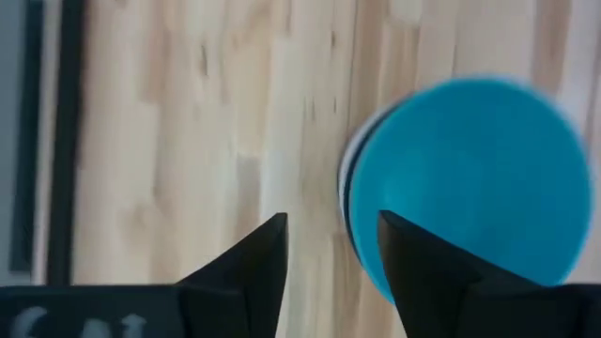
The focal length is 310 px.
Prompt: Say the depth of the surface at (9, 120). Reply in plain English.
Response: The depth is 36.4 centimetres.

Prompt: Along the viewing direction, how far away is the surface at (300, 188)? Reply in plain English.
Response: Close to 37.2 centimetres.

Prompt: how far away is the surface at (9, 120) from the surface at (141, 182)
Reply in plain English.
Response: It comes to 17.3 centimetres.

Prompt: Roughly how far is the surface at (300, 188) from the surface at (23, 154) in the actual scene? Reply in plain English.
Response: Around 33.9 centimetres.

Prompt: Distance of the surface at (295, 80) from the lens? Reply in plain English.
Response: That's 36.9 centimetres.

Prompt: depth of the surface at (50, 263)
Reply in plain English.
Response: Close to 36.6 centimetres.

